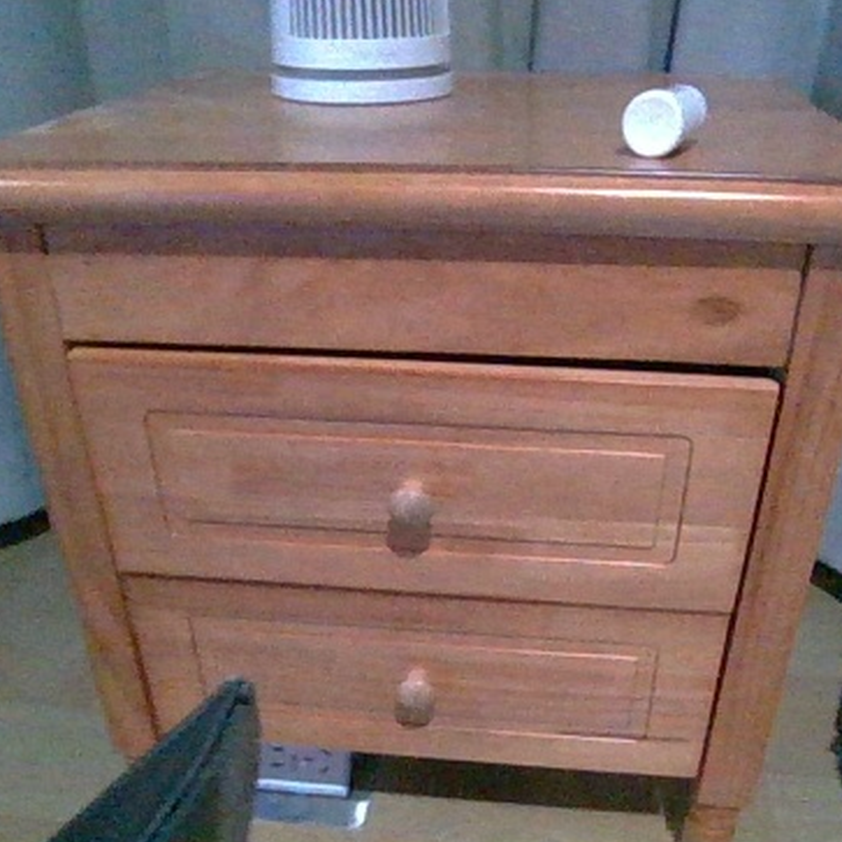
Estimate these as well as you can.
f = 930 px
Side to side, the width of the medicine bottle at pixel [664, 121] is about 30 mm.
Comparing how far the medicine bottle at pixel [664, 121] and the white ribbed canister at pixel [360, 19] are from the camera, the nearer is the medicine bottle.
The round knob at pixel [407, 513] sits 521 mm from the camera.
